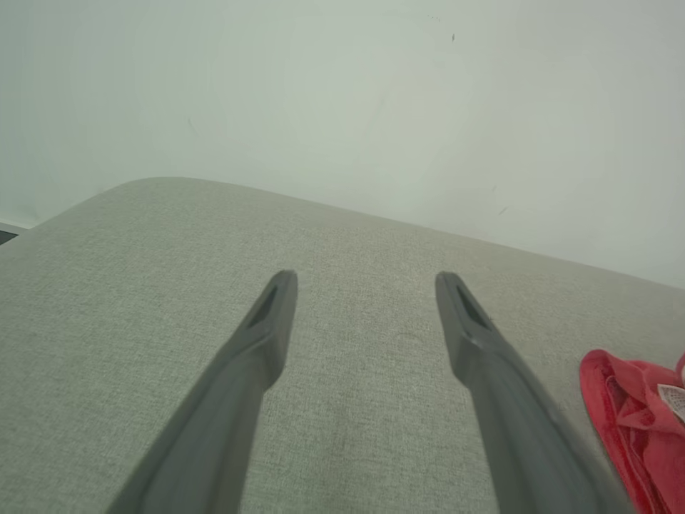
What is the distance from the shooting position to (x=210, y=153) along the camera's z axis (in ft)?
2.105

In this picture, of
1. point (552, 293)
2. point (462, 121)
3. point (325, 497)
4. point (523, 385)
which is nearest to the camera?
point (523, 385)

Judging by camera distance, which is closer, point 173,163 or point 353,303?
point 353,303

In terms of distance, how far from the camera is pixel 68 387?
0.194 metres

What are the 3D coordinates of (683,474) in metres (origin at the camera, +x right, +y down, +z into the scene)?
(0.195, 0.124, 0.173)

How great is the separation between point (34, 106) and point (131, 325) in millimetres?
652

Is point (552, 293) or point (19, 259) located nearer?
point (19, 259)

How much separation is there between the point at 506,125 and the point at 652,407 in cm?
49.4

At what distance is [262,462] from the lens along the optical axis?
17.5cm

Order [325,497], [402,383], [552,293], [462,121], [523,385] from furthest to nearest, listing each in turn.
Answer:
[462,121] → [552,293] → [402,383] → [325,497] → [523,385]

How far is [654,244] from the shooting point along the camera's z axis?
0.639 m

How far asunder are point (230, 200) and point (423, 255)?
24.6cm

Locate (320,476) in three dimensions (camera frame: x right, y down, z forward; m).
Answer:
(-0.012, 0.115, 0.174)

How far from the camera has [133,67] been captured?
582 mm

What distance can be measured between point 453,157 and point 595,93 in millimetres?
238

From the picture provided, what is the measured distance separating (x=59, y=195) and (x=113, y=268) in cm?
59.2

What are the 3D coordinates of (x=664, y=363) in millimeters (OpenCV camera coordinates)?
(293, 96, 288)

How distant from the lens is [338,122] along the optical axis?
0.596 meters

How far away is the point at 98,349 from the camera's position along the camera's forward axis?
217mm

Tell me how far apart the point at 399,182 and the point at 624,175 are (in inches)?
15.73

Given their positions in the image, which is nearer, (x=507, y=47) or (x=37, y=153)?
(x=507, y=47)

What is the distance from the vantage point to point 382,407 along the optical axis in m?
0.210

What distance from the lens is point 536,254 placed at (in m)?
0.460
